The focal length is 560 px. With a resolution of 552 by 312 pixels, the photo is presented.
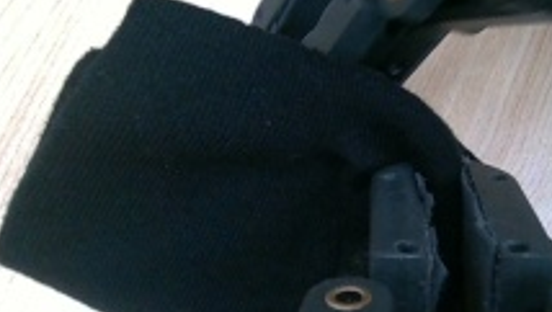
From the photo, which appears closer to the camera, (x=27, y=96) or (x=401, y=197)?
(x=401, y=197)

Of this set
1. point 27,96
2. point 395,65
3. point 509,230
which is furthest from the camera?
point 27,96

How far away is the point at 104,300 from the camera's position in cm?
9.2

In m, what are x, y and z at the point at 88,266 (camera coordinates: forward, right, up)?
(0.090, -0.027, -0.017)

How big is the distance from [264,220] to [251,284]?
0.011m

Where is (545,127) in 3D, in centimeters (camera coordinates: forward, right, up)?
(15.2, 7.8, 0.9)

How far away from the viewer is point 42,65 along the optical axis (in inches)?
6.36

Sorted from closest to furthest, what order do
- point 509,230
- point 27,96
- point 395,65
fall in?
point 509,230 → point 395,65 → point 27,96

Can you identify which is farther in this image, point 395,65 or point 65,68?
point 65,68

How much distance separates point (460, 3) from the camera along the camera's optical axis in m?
0.089

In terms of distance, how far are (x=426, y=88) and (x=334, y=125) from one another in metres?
0.076

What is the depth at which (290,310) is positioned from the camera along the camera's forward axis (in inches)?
3.56

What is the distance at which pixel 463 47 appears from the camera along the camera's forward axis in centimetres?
15.8

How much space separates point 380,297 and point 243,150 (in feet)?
0.107

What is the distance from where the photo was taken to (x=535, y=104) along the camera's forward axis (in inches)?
6.04

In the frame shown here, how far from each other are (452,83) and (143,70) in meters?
0.099

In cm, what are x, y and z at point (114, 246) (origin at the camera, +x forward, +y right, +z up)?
(8.8, -2.3, -1.3)

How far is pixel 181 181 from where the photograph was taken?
86 mm

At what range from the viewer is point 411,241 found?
74 millimetres

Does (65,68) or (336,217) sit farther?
(65,68)

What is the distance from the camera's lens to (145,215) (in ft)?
0.286

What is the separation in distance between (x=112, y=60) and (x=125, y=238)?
0.026 m

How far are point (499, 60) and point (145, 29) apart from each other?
0.111m
